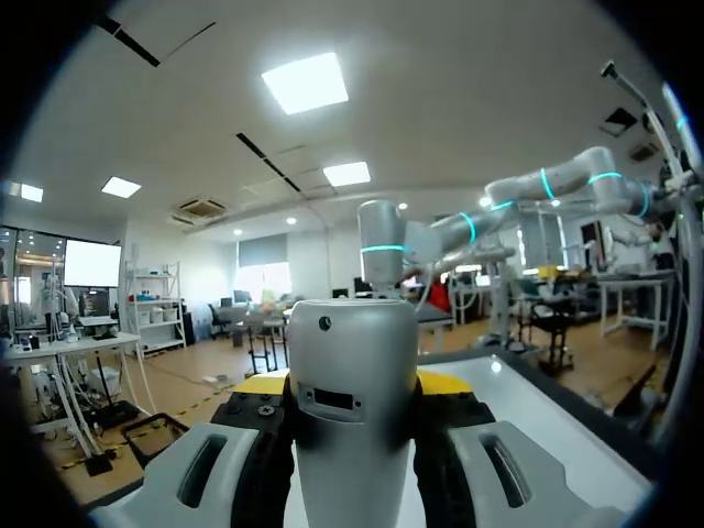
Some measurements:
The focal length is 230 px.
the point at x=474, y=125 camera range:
80.0 in
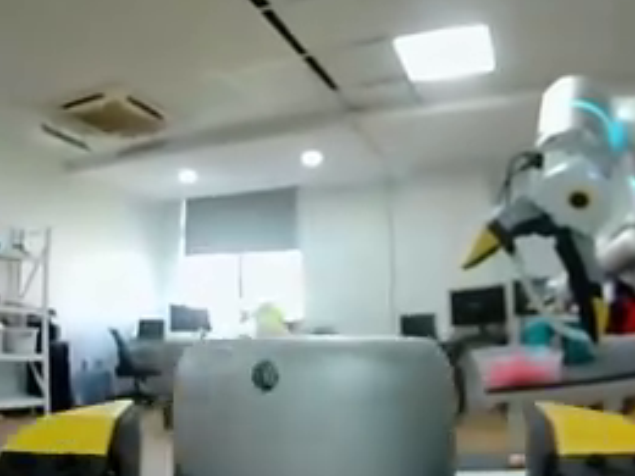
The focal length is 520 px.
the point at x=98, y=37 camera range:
112.0 in
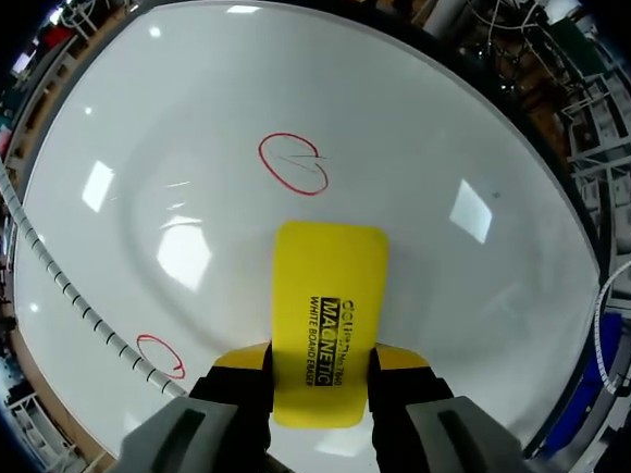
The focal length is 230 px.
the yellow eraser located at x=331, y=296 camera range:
3.4 in
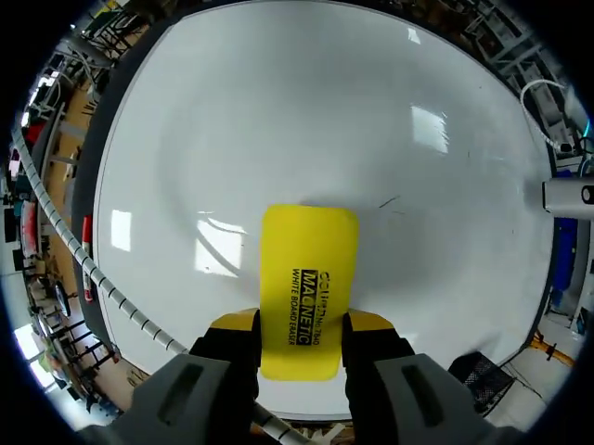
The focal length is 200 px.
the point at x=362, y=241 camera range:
5.9 in
